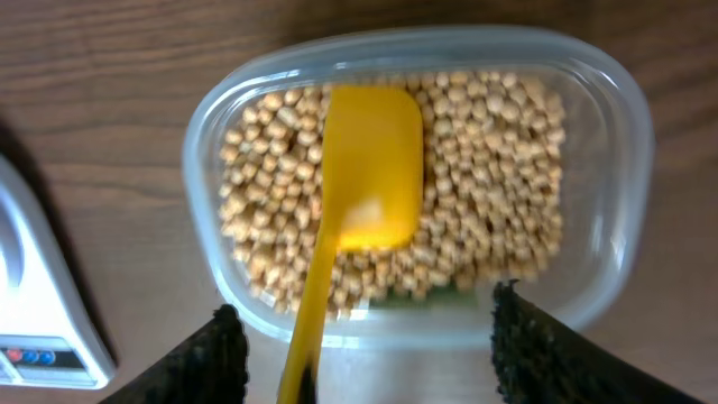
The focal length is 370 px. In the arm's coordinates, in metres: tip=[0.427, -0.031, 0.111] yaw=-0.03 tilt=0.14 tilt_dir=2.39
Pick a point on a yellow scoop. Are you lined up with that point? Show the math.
Yellow scoop: pixel (370, 168)
Going straight down, the gripper lands at: (378, 192)
Offset right in the picture ≈ 0.000 m
Offset up in the picture ≈ 0.032 m
Picture right, in the arm's axes = (cos(yaw), sin(yaw)) = (cos(-0.03), sin(-0.03)) = (1.000, -0.030)
Picture up, in the arm's axes = (-sin(yaw), cos(yaw)) = (0.030, 1.000)
Move = offset right × picture right + offset up × picture up = 0.000 × (1.000, -0.030) + 0.032 × (0.030, 1.000) = (0.001, 0.032) m
Target = tip + move = (0.427, -0.031) + (0.001, 0.032) = (0.428, 0.001) m
Length of the move = √(0.001² + 0.032²) = 0.032 m
Lined up (within 0.02 m)? 0.032 ≥ 0.02, so no
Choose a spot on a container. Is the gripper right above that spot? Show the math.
Container: pixel (628, 168)
Going straight down, the gripper lands at: (378, 192)
Offset right in the picture ≈ 0.086 m
Offset up in the picture ≈ 0.035 m
Picture right, in the arm's axes = (cos(yaw), sin(yaw)) = (cos(-0.03), sin(-0.03)) = (1.000, -0.030)
Picture up, in the arm's axes = (-sin(yaw), cos(yaw)) = (0.030, 1.000)
Move = offset right × picture right + offset up × picture up = 0.086 × (1.000, -0.030) + 0.035 × (0.030, 1.000) = (0.087, 0.032) m
Target = tip + move = (0.427, -0.031) + (0.087, 0.032) = (0.514, 0.001) m
Length of the move = √(0.087² + 0.032²) = 0.093 m
Lined up (within 0.02 m)? 0.093 ≥ 0.02, so no
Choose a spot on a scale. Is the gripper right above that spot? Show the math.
Scale: pixel (33, 293)
Going straight down, the gripper lands at: (378, 192)
Offset right in the picture ≈ -0.226 m
Offset up in the picture ≈ -0.074 m
Picture right, in the arm's axes = (cos(yaw), sin(yaw)) = (cos(-0.03), sin(-0.03)) = (1.000, -0.030)
Picture up, in the arm's axes = (-sin(yaw), cos(yaw)) = (0.030, 1.000)
Move = offset right × picture right + offset up × picture up = -0.226 × (1.000, -0.030) + (-0.074) × (0.030, 1.000) = (-0.228, -0.067) m
Target = tip + move = (0.427, -0.031) + (-0.228, -0.067) = (0.199, -0.098) m
Length of the move = √((-0.228)² + (-0.067)²) = 0.238 m
Lined up (within 0.02 m)? 0.238 ≥ 0.02, so no
